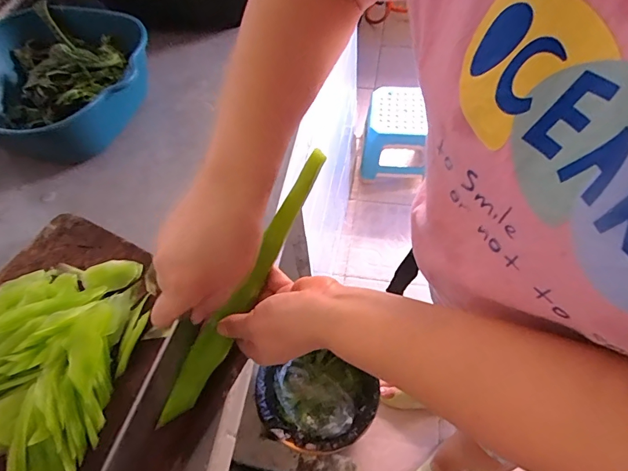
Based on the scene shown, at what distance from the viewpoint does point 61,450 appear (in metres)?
0.34

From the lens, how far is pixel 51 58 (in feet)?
1.94

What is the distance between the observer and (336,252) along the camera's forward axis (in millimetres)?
1314

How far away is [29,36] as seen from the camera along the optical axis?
61.3 cm

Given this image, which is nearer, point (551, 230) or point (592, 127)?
point (592, 127)

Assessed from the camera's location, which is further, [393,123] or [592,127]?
[393,123]

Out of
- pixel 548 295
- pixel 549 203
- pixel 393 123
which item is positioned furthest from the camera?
pixel 393 123

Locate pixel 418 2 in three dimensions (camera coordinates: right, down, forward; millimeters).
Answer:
(67, -149, 266)

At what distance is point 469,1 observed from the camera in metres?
0.22

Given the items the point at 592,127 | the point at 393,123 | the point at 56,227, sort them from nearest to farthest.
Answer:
1. the point at 592,127
2. the point at 56,227
3. the point at 393,123

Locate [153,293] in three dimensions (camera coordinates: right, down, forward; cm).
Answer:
(-16.7, 6.1, 43.3)

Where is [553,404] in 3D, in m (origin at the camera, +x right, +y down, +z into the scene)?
(0.127, 0.090, 0.222)

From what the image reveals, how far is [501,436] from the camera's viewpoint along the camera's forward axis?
9.28 inches

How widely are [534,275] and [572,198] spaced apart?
5.2 cm

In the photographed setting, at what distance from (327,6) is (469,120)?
16.1 cm

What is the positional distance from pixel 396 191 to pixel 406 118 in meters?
0.25

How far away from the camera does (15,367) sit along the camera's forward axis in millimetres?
354

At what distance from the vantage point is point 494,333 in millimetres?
259

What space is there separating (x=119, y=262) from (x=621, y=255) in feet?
1.44

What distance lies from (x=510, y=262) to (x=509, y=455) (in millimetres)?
109

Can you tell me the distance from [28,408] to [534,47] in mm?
437

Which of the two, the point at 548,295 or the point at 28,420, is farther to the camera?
the point at 28,420

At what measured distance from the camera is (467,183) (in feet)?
0.82
